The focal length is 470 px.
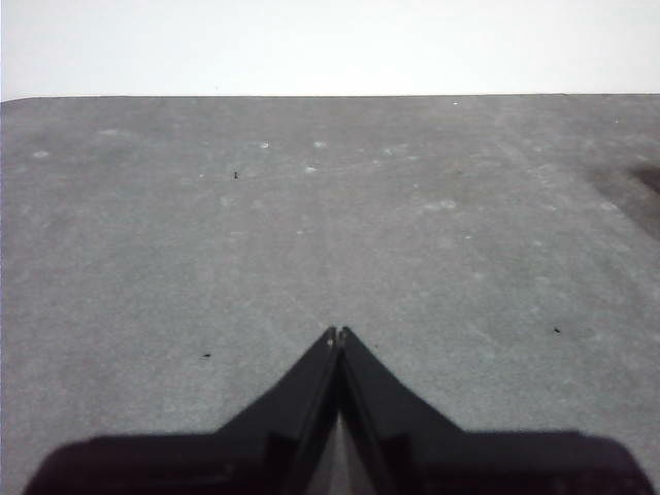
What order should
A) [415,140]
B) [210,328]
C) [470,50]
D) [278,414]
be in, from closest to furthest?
[278,414], [210,328], [415,140], [470,50]

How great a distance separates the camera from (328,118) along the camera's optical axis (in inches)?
24.72

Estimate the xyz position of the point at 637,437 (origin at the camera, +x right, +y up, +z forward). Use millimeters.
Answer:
(152, -96, 237)

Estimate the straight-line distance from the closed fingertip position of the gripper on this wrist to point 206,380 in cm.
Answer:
15.2

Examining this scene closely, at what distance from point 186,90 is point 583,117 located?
22.19 inches

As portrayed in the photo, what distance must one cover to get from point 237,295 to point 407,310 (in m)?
0.115

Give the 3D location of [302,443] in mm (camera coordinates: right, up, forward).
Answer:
(-6, -33, 79)

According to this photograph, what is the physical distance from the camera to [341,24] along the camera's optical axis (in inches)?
25.80

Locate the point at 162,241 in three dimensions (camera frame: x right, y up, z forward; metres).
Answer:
(-0.138, 0.005, 0.370)

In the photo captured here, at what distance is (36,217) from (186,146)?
18.2cm

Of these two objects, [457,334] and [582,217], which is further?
[582,217]

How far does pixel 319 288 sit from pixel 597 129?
1.621 feet

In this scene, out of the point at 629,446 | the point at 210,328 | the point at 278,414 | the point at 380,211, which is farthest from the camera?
the point at 380,211

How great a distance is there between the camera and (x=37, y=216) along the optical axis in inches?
15.60

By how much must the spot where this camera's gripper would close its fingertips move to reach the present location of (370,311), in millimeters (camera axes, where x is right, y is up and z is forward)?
(22, -15, 176)

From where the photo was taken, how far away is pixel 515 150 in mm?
552

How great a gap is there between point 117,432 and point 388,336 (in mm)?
156

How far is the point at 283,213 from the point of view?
0.412 metres

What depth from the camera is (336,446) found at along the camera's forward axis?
0.756 ft

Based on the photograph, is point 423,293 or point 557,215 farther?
point 557,215

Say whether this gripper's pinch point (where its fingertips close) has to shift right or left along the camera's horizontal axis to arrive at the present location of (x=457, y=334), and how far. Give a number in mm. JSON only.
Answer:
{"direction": "right", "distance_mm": 75}

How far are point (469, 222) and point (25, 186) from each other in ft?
1.348

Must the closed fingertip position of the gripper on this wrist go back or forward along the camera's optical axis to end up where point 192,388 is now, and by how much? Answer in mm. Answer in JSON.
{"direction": "forward", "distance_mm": 121}

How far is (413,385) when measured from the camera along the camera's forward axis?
0.853 ft

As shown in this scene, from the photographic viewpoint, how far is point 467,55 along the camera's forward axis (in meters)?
0.699

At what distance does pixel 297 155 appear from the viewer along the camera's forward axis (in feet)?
1.711

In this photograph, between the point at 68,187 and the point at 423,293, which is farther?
the point at 68,187
